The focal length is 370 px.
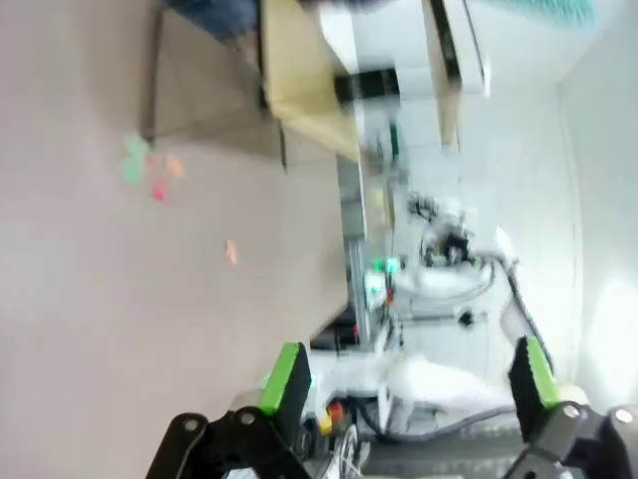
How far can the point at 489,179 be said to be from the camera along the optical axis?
133.67 inches

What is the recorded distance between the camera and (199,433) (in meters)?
0.085

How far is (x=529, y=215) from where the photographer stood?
336.2 cm

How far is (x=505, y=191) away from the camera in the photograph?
338.5 cm

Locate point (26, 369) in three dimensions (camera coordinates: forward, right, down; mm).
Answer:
(261, -286, 126)

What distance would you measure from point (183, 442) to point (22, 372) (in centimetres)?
31.2

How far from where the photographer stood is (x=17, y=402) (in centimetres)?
23.4

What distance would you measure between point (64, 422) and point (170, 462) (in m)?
0.351

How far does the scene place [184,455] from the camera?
78 mm

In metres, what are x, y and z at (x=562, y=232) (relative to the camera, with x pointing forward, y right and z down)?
(3.302, 2.592, -0.083)

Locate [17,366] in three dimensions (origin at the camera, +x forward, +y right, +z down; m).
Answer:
(0.248, -0.287, 0.119)

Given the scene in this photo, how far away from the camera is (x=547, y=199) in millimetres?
3320

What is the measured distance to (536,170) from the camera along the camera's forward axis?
10.903ft

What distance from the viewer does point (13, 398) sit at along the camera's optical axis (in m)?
0.230
